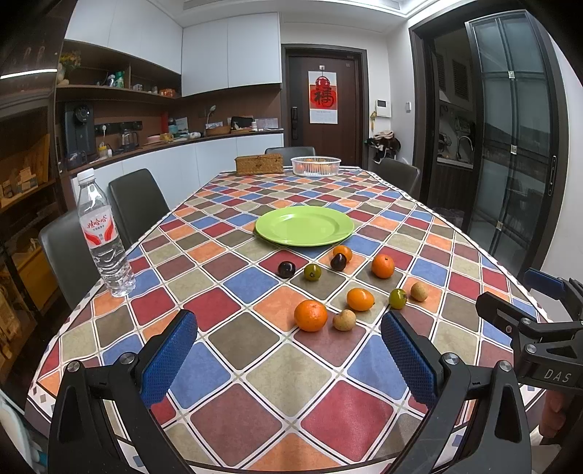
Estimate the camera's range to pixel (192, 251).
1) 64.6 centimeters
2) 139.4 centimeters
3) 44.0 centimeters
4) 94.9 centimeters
3) 44.0 centimeters
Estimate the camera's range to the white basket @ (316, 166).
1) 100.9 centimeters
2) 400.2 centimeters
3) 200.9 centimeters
1) 100.9 centimeters
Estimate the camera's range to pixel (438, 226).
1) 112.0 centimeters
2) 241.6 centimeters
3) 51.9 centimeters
3) 51.9 centimeters
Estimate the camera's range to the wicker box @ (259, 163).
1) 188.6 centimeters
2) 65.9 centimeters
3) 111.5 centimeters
3) 111.5 centimeters
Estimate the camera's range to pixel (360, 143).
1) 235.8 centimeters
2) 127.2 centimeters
1) 235.8 centimeters
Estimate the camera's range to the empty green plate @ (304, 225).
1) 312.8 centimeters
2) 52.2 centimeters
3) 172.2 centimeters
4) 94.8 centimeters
2) 52.2 centimeters
